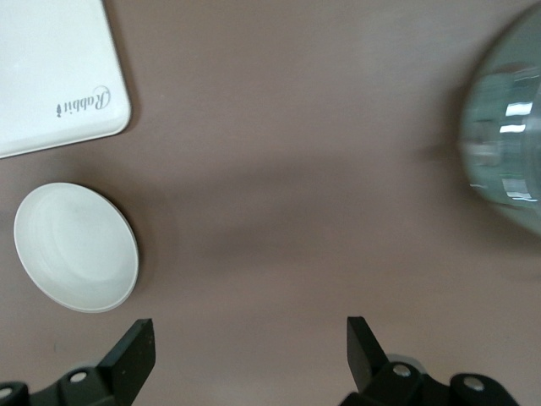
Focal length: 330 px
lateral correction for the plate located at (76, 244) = left by 28 centimetres
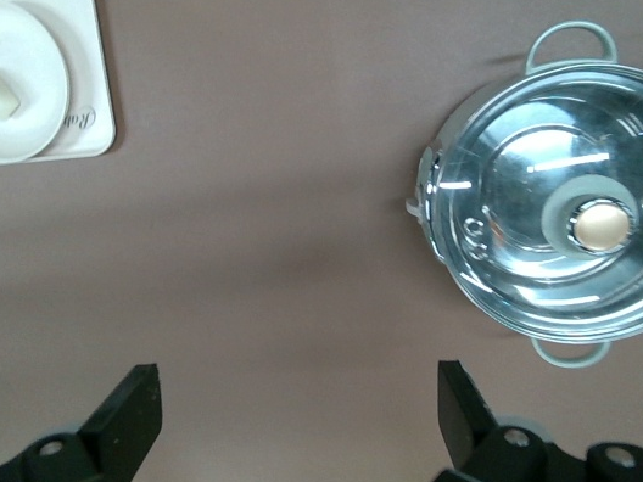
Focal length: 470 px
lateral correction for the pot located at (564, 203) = right by 19 centimetres
